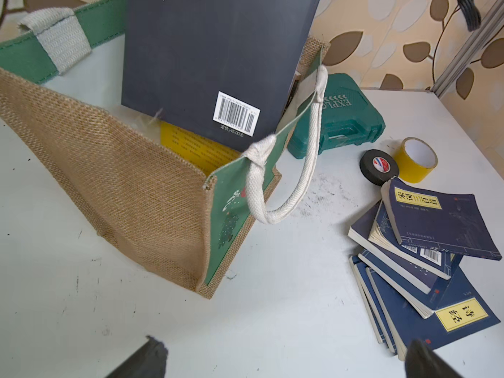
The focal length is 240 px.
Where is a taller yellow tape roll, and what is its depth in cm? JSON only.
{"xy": [415, 157], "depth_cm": 53.6}
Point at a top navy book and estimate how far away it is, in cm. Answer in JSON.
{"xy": [211, 58], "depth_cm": 23.1}
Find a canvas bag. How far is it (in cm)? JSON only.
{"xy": [172, 215], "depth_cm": 19.1}
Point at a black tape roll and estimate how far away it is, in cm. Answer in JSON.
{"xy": [377, 163], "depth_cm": 53.6}
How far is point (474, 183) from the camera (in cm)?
61.4
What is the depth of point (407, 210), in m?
0.43
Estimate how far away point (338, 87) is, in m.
0.58
